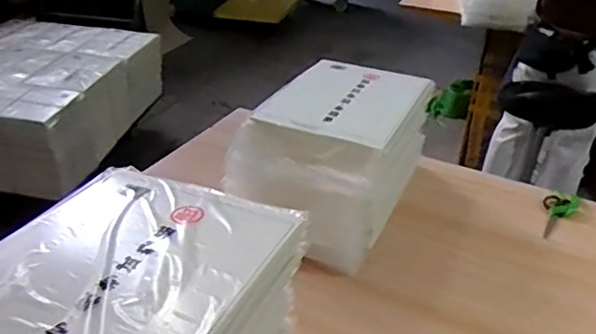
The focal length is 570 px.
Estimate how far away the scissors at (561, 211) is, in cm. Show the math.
Edges: (542, 234), (581, 200)
Physical span parallel to the image plane ≈ 11.3 cm
Span in pixels = √((581 − 542)² + (234 − 200)²) = 52 px
Distance from the camera = focal length × physical span / span in pixels = 570 × 11.3 / 52 = 123.9 cm
